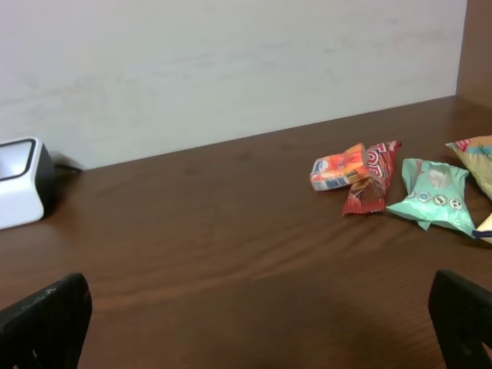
Q1. How far away along the pointing direction is the packet at (433, 204) from the gripper fingertips, in centimetres? Number only.
A1. 23.6

Q2. Is the red chocolate bar wrapper still farther away than 20 cm along the line the tool tip is pointing?
A2. yes

Q3. What's the left-right separation from the fingertips to the packet at (433, 204), in centimetres? Number only. Count right as positive.
A3. +18.5

Q4. What is the lateral distance, with direction, from the gripper tips to the red chocolate bar wrapper, in centimetres? Number only. Use signs: + is right.
A4. +12.9

